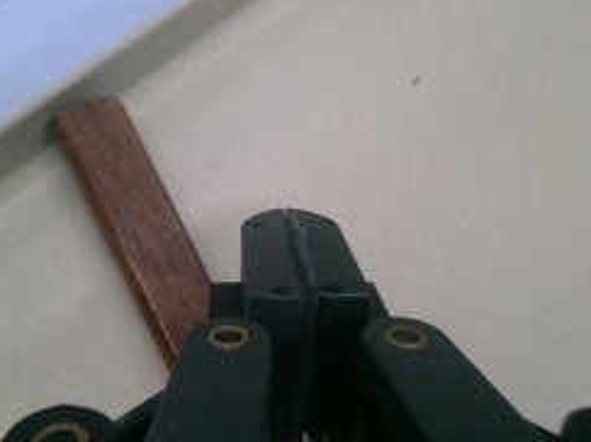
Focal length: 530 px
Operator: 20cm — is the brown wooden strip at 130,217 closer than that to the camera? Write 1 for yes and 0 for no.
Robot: 1
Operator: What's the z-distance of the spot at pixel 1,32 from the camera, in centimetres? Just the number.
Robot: 13.0
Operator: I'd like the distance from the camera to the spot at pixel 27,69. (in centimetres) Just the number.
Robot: 12.8
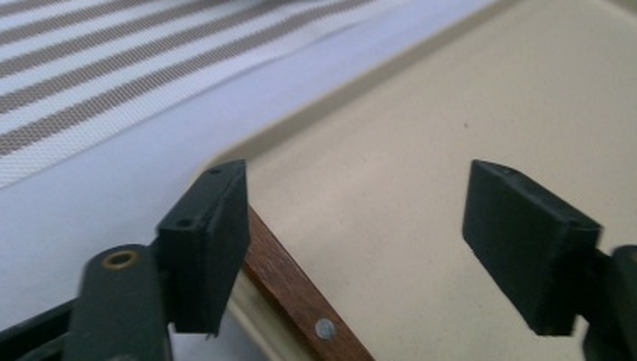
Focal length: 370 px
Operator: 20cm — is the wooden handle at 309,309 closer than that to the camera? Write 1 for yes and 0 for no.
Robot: 1
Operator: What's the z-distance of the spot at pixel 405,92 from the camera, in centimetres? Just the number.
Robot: 19.9
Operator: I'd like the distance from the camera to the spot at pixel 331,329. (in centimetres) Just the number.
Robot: 11.2
